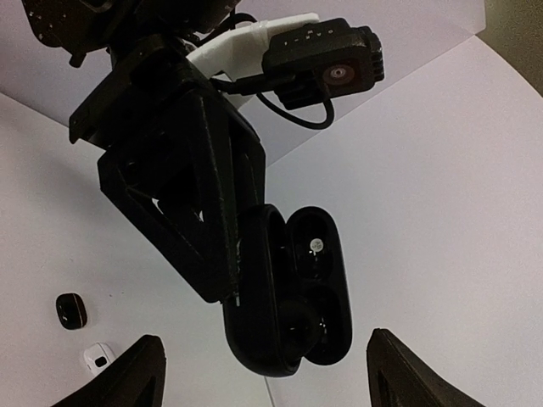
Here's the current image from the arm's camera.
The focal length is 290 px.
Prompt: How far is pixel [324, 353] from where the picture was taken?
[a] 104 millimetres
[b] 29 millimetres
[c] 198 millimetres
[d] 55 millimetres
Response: a

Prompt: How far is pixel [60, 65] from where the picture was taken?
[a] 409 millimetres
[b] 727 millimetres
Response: a

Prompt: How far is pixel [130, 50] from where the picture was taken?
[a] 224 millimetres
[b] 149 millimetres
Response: b

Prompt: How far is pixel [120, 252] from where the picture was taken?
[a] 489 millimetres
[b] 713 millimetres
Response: a

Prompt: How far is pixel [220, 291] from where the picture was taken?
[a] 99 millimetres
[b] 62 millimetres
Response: a

